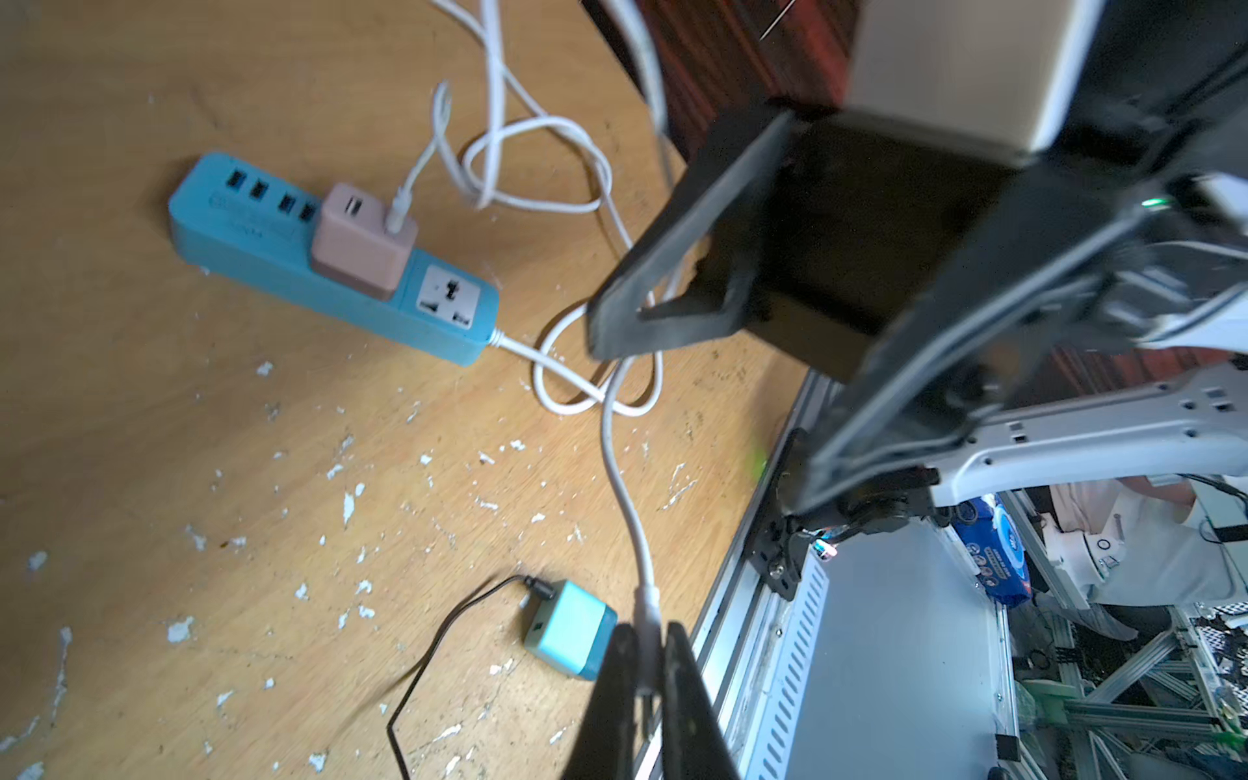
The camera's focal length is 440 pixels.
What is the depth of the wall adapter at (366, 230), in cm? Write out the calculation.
Real span ≈ 4.7 cm
Edges: (343, 283), (380, 200)
Span in the image = sqrt((380 - 343)^2 + (283 - 200)^2) = 91 px
Distance from the camera = focal length * real span / span in the image = 440 * 4.7 / 91 = 22.7 cm
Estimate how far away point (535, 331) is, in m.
0.354
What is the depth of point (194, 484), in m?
0.201
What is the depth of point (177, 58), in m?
0.258
